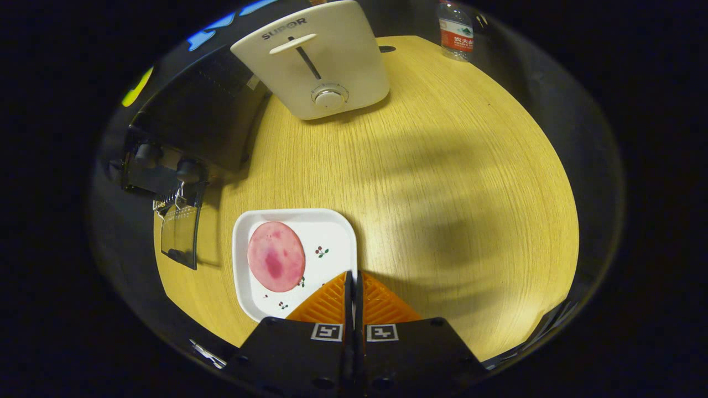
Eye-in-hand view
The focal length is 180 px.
For my depth test, please say which of the spot at (331,75) and the spot at (256,221) is the farther object. The spot at (256,221).
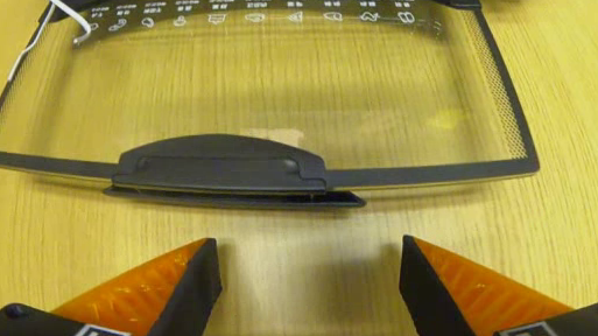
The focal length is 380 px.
For my depth test, please say which of the spot at (149,273) and the spot at (367,165) is the farther object. The spot at (367,165).
